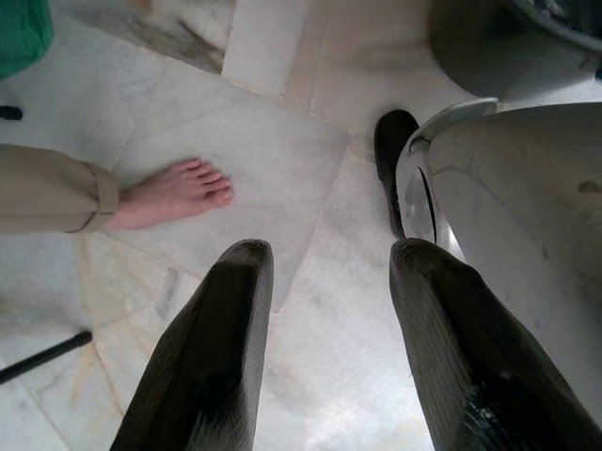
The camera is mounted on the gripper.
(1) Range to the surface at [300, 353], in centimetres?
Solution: 63.6cm
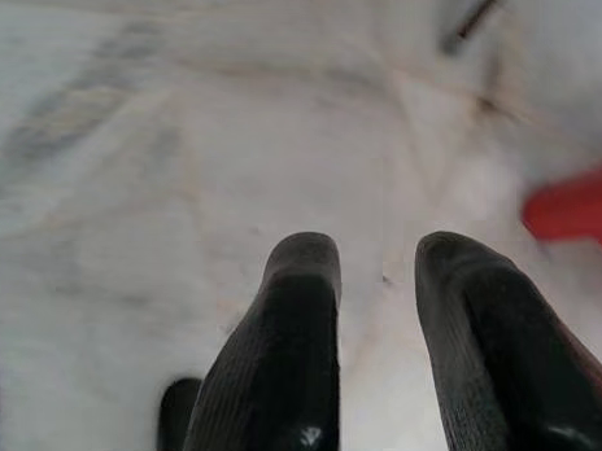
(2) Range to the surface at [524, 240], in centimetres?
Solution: 76.7cm
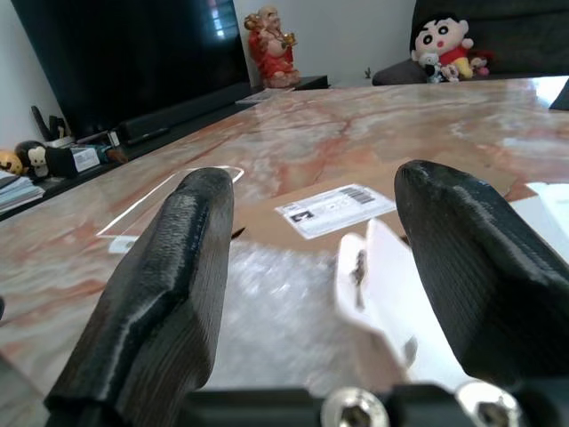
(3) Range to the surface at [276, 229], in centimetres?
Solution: 32.9cm
